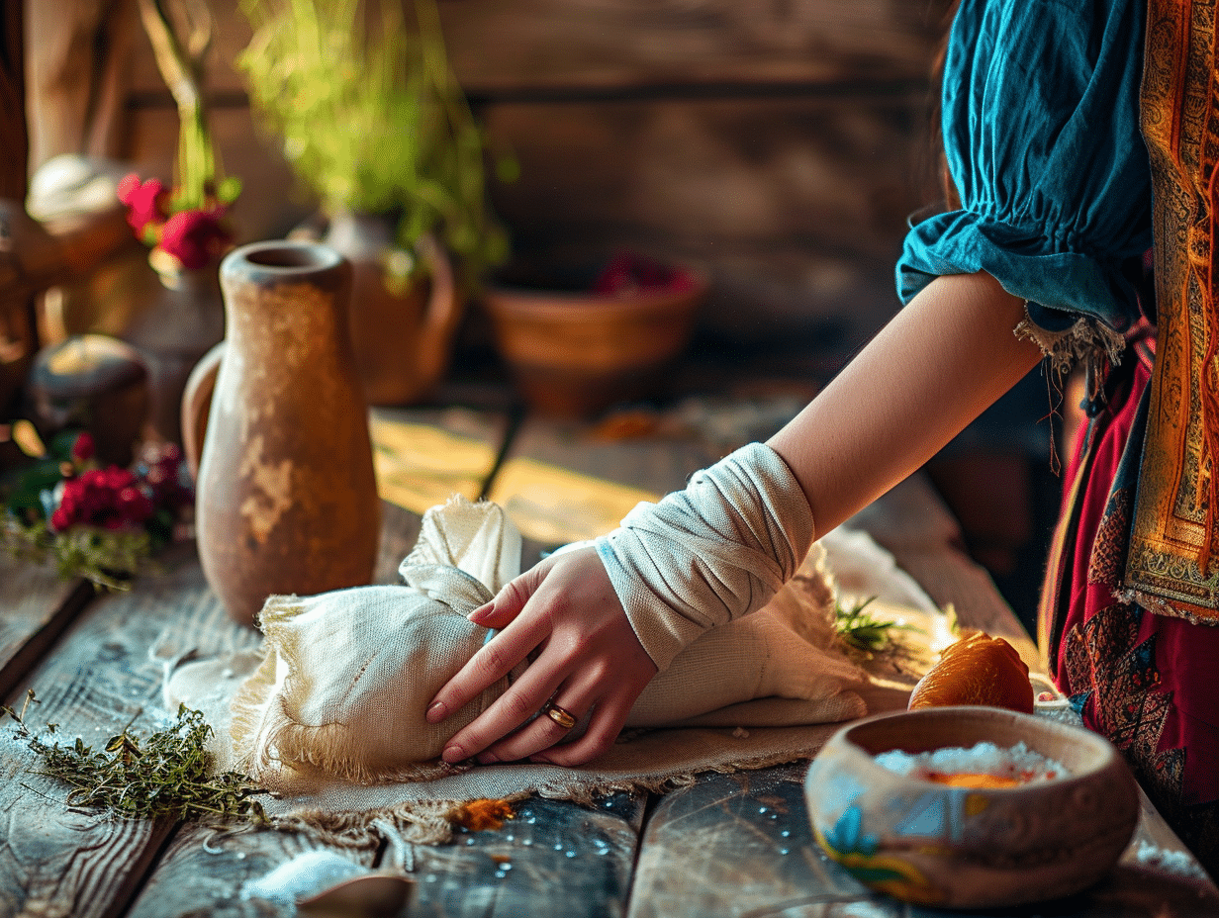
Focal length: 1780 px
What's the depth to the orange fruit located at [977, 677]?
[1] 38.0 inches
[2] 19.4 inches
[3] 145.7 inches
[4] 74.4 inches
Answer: 1
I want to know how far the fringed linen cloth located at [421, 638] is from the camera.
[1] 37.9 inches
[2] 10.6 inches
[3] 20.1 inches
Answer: 1
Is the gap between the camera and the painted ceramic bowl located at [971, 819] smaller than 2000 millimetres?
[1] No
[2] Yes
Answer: 2
